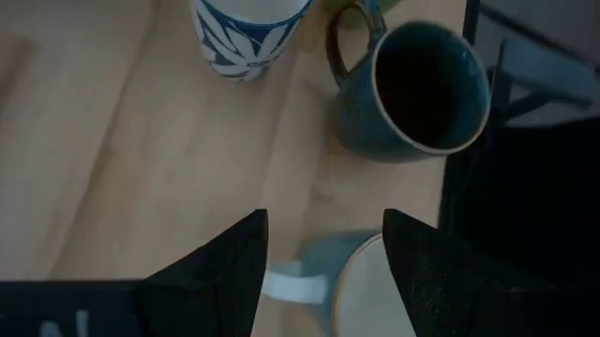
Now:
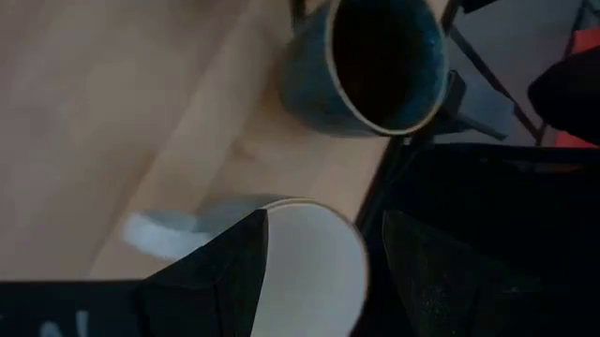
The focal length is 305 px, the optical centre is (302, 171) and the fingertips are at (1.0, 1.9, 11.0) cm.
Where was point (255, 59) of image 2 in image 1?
[312, 115]
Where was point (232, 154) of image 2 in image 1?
[312, 199]
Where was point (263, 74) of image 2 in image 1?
[322, 125]
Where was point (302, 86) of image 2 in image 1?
[363, 134]
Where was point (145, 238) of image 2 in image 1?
[276, 289]
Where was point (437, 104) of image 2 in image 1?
[486, 113]
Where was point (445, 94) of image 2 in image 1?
[491, 97]
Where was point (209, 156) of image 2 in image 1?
[295, 206]
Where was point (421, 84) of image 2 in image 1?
[465, 99]
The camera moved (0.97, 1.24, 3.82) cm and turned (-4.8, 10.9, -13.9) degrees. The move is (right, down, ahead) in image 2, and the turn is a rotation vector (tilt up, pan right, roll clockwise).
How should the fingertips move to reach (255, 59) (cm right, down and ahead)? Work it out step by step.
In image 1: (312, 115)
Lens distortion: small
Corrected for the turn = (312, 115) rotated by (4.8, -10.9, 13.9) degrees = (271, 85)
Disparity in y = 85 − 59 = 26 px
Pixels from centre = 85 − 171 = -86 px
Depth = (focal length × move down − pixels from centre × move ahead) / disparity = (305 × 1.24 − (-86) × 3.82) / 26 = (378.2 − (-328.52)) / 26 = 706.72 / 26 = 27.2 cm
Right of the camera = (x − centre x) × depth / focal length = (255 − 302) × 27.2 / 305 = -4.2 cm
Down from the camera = (y − centre y) × depth / focal length = (59 − 171) × 27.2 / 305 = -10.0 cm
Offset = (right, down, depth) − fingertips = (-4.2, -10.0, 27.2) − (1.0, 1.9, 11.0) = (-5.2, -11.9, 16.2) cm
Would closing now pinch that exact spot? no
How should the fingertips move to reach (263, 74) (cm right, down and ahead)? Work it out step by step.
In image 1: (322, 125)
Lens distortion: small
Corrected for the turn = (322, 125) rotated by (4.8, -10.9, 13.9) degrees = (278, 98)
Disparity in y = 98 − 74 = 24 px
Pixels from centre = 98 − 171 = -73 px
Depth = (focal length × move down − pixels from centre × move ahead) / disparity = (305 × 1.24 − (-73) × 3.82) / 24 = (378.2 − (-278.86)) / 24 = 657.06 / 24 = 27.4 cm
Right of the camera = (x − centre x) × depth / focal length = (263 − 302) × 27.4 / 305 = -3.5 cm
Down from the camera = (y − centre y) × depth / focal length = (74 − 171) × 27.4 / 305 = -8.7 cm
Offset = (right, down, depth) − fingertips = (-3.5, -8.7, 27.4) − (1.0, 1.9, 11.0) = (-4.5, -10.6, 16.4) cm
Would closing now pinch that exact spot? no
